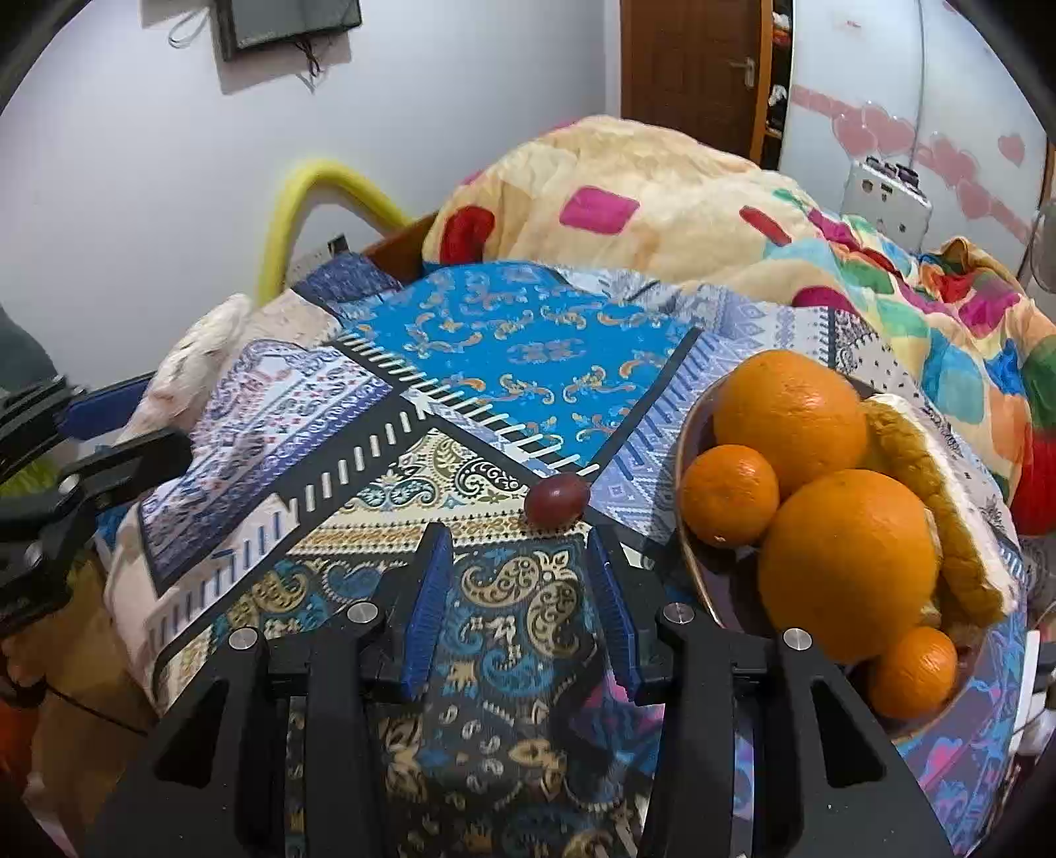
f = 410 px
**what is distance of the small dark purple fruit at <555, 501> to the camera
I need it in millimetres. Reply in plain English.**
The small dark purple fruit at <555, 501> sits 147 mm from the camera.

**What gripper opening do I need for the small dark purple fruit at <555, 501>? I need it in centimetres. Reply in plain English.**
Width-wise, the small dark purple fruit at <555, 501> comes in at 2.3 cm.

